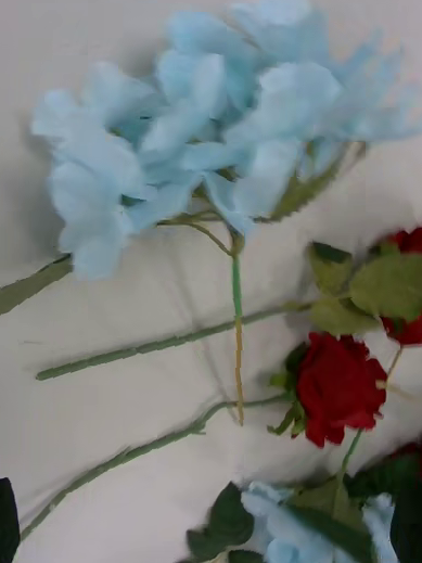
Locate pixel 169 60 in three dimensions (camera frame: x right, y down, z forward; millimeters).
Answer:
(-16, -85, 162)

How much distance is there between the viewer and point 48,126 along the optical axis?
0.661 feet

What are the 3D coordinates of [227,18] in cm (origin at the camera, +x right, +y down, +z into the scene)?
(0.8, -13.4, 21.5)

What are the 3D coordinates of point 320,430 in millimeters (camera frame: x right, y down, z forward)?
(78, 106, 304)

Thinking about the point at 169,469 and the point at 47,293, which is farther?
the point at 169,469

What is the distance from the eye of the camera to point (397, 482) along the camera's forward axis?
44.7cm

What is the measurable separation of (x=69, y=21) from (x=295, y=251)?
19.0 centimetres

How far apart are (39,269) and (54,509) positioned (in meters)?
0.198

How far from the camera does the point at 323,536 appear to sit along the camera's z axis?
0.351 m

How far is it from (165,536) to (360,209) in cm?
32.9

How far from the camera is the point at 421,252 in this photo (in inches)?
11.70

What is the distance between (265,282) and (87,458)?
181 mm

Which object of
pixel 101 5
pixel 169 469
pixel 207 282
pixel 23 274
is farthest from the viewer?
pixel 169 469

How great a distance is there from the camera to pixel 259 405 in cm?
35.1

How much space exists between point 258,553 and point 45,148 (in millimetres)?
442

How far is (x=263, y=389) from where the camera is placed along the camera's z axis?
34.7 centimetres

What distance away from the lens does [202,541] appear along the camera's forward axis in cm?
40.0

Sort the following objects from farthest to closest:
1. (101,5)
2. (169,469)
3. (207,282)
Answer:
(169,469) → (207,282) → (101,5)

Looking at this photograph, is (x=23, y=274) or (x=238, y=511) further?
(x=238, y=511)

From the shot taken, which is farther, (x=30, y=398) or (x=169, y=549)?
(x=169, y=549)

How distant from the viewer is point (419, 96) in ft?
0.922

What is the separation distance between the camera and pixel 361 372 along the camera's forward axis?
0.304 meters

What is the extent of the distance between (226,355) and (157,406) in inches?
2.45
